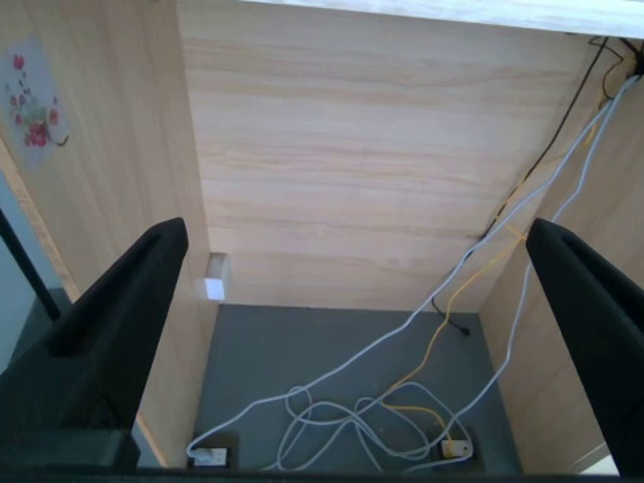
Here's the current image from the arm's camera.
**Question:** So how much further back is pixel (509, 412) than pixel (515, 67), then? Tell me briefly.
**Answer:** My estimate is 11.4in.

**Question:** Is the separation between pixel (364, 428) and the camera under 80in? (Y/N)
**Answer:** Y

**Question:** Less than 20in from the camera: is that where pixel (222, 328) is? (Y/N)
**Answer:** N

**Question:** Farther one, pixel (218, 109) or pixel (491, 227)? Tell me briefly.
**Answer:** Farther: pixel (491, 227)

**Question:** Quick one: depth of pixel (493, 403)? Tell me briefly.
**Answer:** About 42.1in.

